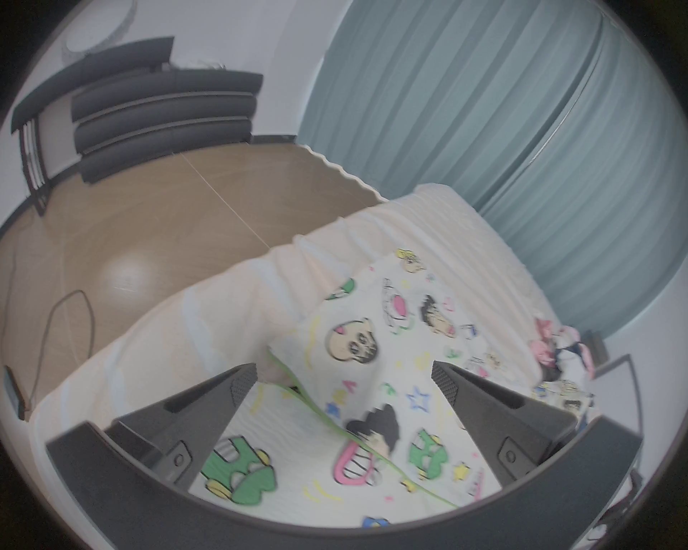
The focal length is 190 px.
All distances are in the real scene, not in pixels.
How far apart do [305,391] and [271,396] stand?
0.024 metres

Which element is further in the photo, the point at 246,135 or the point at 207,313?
the point at 246,135

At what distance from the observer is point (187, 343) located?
0.335 feet

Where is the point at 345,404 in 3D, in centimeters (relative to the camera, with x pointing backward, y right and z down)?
(-11.9, 0.2, 9.6)

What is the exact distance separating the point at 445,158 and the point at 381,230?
3.711 feet

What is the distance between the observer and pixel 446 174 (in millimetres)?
1030

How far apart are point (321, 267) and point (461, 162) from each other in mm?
1278

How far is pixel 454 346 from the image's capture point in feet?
0.665

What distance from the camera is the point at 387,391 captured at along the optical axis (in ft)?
0.451

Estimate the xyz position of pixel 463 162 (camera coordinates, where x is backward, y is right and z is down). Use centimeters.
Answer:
(-92.4, 76.2, -70.8)

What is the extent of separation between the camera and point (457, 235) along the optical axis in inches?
17.82

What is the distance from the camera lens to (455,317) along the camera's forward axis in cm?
24.2

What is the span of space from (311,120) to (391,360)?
184.3 cm

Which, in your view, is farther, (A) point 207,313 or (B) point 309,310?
(B) point 309,310

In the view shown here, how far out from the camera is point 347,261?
22.0cm

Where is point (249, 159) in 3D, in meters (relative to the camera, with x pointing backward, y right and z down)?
(-1.049, -0.634, -0.782)

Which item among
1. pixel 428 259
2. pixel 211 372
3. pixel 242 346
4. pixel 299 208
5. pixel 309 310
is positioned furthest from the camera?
pixel 299 208

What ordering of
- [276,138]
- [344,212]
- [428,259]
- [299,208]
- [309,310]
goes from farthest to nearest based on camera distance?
[276,138] → [344,212] → [299,208] → [428,259] → [309,310]

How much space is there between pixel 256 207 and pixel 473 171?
1.281m

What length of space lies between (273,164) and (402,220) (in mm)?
1158

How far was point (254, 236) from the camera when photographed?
0.718 metres

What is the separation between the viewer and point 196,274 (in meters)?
0.528

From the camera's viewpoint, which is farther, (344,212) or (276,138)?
(276,138)
